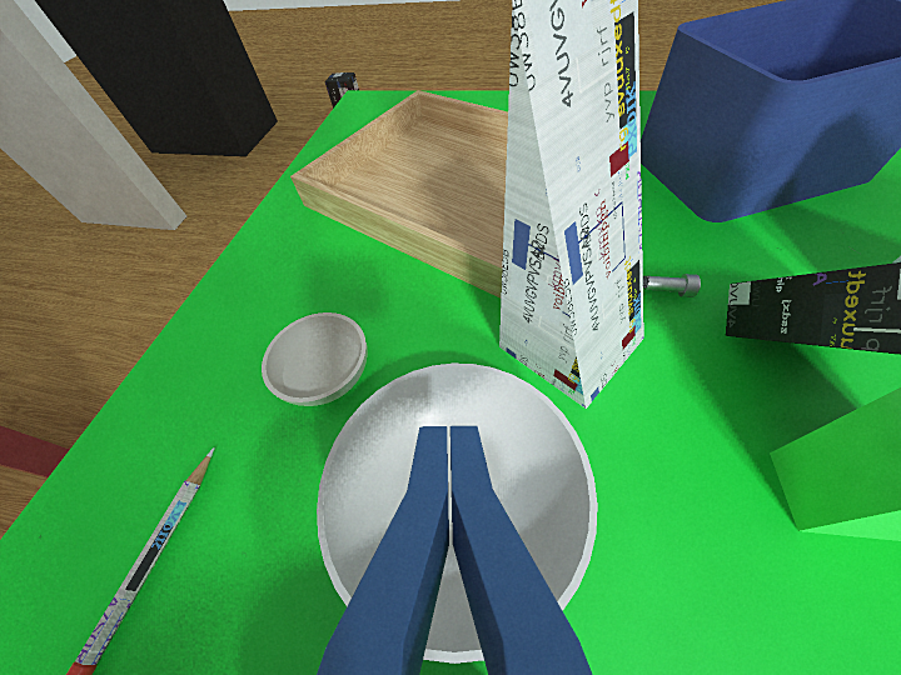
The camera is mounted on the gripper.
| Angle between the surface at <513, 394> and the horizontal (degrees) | 67 |
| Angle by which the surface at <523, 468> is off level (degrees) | 32 |
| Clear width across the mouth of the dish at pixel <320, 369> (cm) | 6 |
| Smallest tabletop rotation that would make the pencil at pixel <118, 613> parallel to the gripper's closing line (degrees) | 75 |
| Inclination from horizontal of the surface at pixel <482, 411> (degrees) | 43 |
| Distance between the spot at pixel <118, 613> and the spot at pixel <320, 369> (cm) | 15 |
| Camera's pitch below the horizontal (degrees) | 55 |
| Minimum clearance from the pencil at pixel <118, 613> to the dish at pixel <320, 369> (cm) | 5 |
